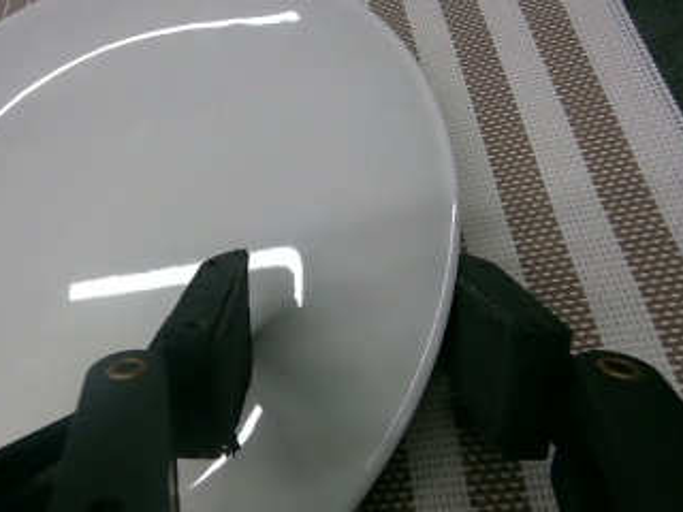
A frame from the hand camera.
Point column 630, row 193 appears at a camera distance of 0.12 metres.
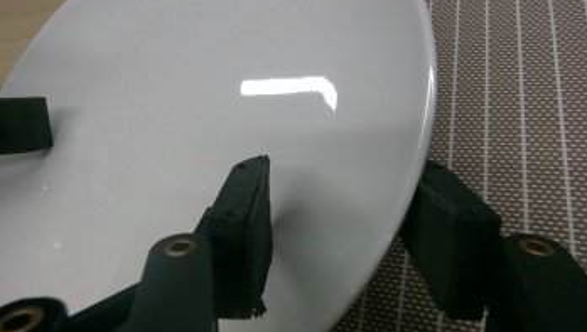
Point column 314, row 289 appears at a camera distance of 0.08 metres.
